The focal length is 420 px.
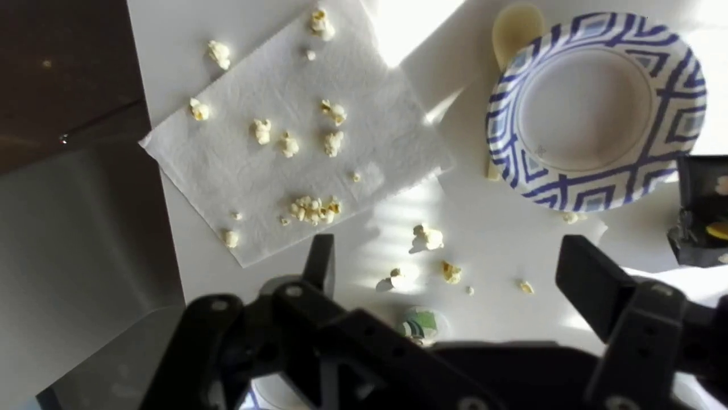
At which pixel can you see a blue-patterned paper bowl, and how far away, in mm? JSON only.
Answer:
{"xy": [682, 102], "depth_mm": 303}

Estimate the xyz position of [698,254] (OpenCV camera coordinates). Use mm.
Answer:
(264, 38, 333)

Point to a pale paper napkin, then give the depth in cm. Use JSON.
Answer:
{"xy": [387, 136], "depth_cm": 38.9}

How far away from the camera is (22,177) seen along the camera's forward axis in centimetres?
81.6

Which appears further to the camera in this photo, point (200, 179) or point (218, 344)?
point (200, 179)

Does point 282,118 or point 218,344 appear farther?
point 282,118

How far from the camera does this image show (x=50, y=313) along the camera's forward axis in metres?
0.82

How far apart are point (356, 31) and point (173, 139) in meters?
0.23

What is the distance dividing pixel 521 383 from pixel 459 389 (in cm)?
2.0

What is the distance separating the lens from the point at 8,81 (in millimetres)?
1411

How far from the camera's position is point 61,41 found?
1.31 m

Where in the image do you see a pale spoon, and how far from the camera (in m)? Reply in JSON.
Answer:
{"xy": [516, 34], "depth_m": 0.321}

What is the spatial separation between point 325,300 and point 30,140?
187.2 centimetres

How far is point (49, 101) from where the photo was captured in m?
1.42

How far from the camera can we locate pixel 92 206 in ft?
3.05

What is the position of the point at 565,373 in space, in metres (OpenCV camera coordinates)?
(0.041, 0.035, 0.087)

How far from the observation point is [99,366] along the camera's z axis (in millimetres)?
2233

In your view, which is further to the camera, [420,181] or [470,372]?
[420,181]

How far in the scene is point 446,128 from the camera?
37.3cm

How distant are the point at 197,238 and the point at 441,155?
0.31 meters
